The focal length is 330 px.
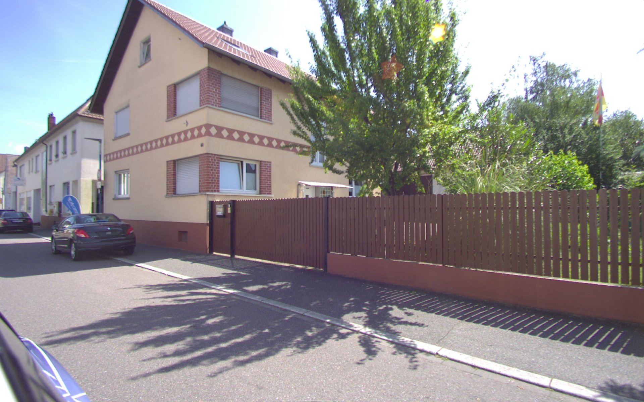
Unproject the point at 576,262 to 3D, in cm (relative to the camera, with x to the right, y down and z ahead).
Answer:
(351, 83, 452)

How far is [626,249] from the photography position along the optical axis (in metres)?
4.18

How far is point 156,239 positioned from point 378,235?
9.99m

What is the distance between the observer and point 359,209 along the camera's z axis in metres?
6.90

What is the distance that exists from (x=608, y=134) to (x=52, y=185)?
37465 mm

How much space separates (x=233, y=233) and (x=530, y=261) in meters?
7.57

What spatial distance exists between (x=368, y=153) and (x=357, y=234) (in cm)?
167

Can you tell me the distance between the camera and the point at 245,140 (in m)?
12.1

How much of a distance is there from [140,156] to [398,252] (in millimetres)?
11754

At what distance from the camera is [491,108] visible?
516 centimetres

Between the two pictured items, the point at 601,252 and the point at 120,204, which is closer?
the point at 601,252

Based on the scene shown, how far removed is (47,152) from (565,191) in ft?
111

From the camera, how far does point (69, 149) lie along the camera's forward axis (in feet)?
72.1

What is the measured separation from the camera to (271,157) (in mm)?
13038

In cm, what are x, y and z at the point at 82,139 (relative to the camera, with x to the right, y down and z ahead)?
(-1423, -356, 2028)

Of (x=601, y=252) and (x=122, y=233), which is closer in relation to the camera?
(x=601, y=252)

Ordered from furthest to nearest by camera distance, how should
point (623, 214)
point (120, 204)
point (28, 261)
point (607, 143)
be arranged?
point (607, 143) → point (120, 204) → point (28, 261) → point (623, 214)

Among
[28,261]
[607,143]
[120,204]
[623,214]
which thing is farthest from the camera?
[607,143]

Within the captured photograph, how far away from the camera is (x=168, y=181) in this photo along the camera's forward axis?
41.2 ft

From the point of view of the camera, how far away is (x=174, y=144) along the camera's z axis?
12.2 m

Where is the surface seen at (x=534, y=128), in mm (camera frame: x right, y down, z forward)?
(5540, -1780, 8532)

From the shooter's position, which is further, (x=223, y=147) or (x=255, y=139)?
(x=255, y=139)

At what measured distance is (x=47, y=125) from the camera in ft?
110
